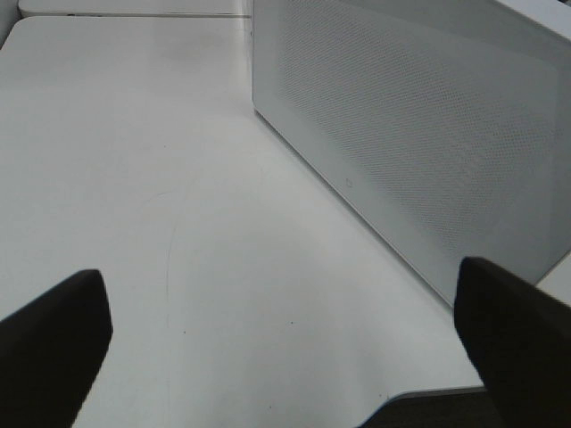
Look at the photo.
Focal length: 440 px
What's the depth of the point at <128, 220> in this frame (cm)? Number only. 43.2
Find the distance between the point at <302, 51> and the camera. (Unit: cm) Number only. 41.4
Which has more distance from the camera: the point at <75, 251> or the point at <508, 196>? point at <75, 251>
Kindly provide the distance between the point at <128, 220> and the point at <563, 374>. (Unit: cm) Number only. 40.5
Depth of the point at <286, 86> from the viewer (cm)? Number only. 46.6
Measure how far the point at <302, 51> and the point at <166, 329> are from each other. (Unit: cm) Number only. 27.4
Work out how far the point at <563, 374> is from the camera's viewpoint. (Unit: cm) Number only. 8.0
Let me know the depth of the point at <166, 329>. (Unit: cm) Number only. 36.1
